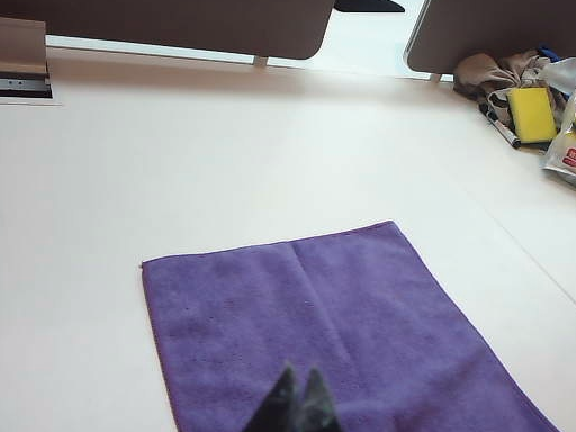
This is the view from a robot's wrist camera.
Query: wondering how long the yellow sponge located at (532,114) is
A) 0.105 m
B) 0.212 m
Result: A
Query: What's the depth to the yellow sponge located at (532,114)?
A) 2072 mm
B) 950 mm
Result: B
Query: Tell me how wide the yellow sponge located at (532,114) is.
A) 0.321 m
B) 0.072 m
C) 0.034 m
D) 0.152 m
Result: B
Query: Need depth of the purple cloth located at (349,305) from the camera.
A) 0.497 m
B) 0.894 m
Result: A
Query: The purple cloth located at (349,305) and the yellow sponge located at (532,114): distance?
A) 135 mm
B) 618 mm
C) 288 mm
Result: B
